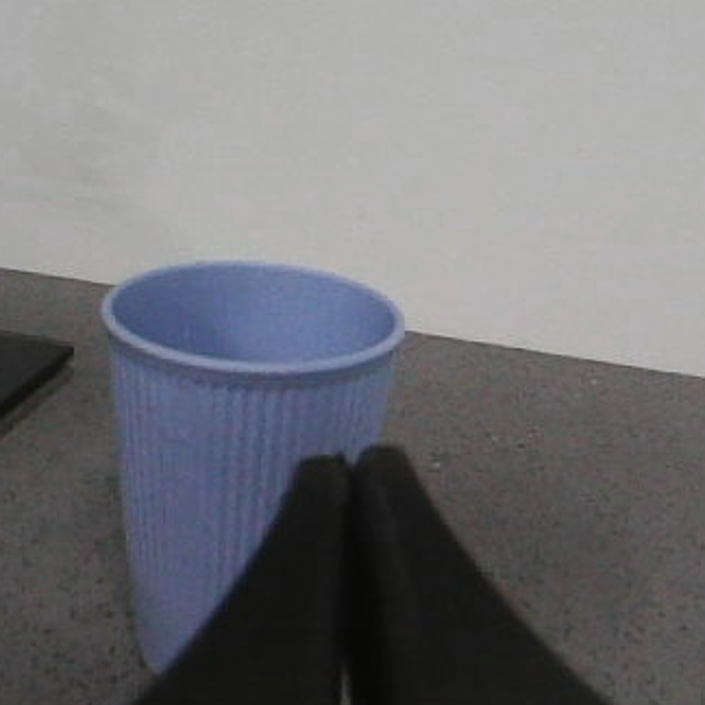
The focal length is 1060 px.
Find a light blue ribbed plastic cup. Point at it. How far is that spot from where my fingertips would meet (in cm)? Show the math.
Where the fingertips would meet: at (366, 530), depth ≈ 11.7 cm
Light blue ribbed plastic cup: at (249, 366), depth ≈ 25.2 cm
Forward = object depth - fingertip depth = 25.2 - 11.7 = 13.5 cm
Right of the fingertips ≈ -2.7 cm
Down from the fingertips ≈ -0.2 cm
Straight-line distance = √(forward² + right² + down²) = √(13.5² + (-2.7)² + (-0.2)²) = 13.8 cm
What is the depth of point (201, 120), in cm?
58.0
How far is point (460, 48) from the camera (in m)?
0.55
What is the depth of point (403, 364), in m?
0.53
